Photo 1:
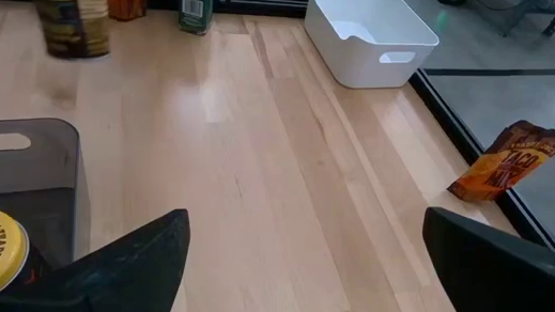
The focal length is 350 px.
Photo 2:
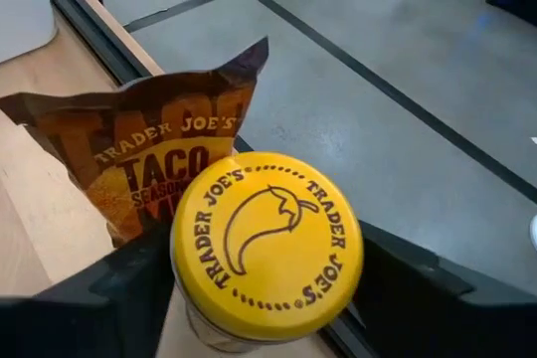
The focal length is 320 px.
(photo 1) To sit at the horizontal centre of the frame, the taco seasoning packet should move left.
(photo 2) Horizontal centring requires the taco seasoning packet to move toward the right.
